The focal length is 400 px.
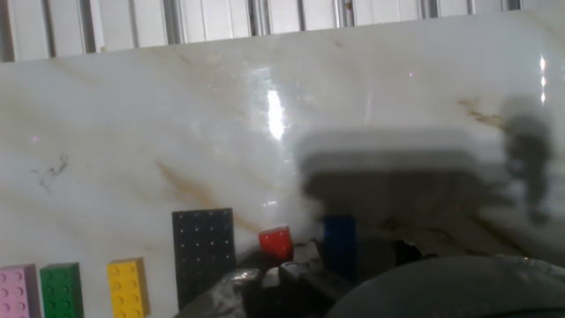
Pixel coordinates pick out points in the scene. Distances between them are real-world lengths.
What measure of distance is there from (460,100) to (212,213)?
147 mm

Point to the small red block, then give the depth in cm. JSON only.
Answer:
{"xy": [275, 243], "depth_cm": 21.4}

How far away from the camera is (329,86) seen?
21.6 cm

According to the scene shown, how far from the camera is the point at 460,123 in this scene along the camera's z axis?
21.7cm

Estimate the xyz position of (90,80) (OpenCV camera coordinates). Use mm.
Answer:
(-106, -43, 215)

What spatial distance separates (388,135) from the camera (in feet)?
0.71

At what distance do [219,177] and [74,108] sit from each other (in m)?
0.09

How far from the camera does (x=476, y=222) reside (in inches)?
8.64

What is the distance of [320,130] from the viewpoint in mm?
217

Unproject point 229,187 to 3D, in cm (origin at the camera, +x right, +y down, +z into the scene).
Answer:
(-3.2, 1.4, 21.8)

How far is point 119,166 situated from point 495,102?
0.21 meters

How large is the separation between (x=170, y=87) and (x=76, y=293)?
4.79 inches

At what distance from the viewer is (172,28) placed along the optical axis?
0.704ft

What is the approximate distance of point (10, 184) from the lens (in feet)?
0.71

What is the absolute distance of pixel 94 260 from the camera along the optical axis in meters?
0.22

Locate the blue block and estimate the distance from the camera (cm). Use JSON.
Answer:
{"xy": [340, 246], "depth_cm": 21.4}
